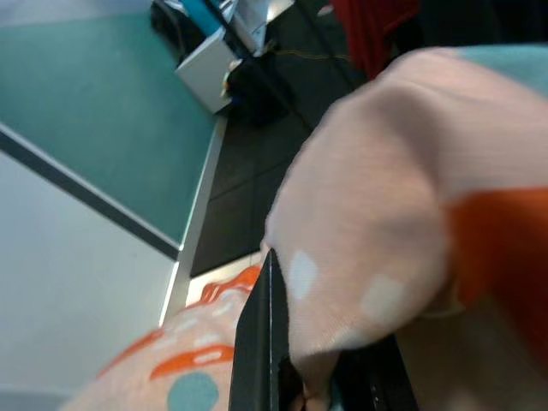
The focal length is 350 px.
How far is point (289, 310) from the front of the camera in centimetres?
6.6

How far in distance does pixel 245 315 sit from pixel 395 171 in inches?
1.65

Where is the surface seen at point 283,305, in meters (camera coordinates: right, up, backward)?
(0.002, -0.020, -0.068)

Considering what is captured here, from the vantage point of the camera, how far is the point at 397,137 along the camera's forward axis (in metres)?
0.061

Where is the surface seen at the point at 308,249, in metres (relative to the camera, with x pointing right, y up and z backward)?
(0.007, -0.009, -0.066)

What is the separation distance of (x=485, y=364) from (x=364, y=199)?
5.6 cm

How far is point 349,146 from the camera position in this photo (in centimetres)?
6.4

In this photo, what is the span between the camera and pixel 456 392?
82 millimetres

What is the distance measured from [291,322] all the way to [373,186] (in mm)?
29

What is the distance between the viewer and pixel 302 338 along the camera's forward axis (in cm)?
6.2

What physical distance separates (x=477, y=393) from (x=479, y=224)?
0.150 ft

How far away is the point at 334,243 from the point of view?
6.2 centimetres

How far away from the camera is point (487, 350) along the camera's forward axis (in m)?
0.082

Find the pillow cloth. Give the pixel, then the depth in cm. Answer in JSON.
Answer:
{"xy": [378, 223], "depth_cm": 5.9}

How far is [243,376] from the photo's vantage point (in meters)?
0.063
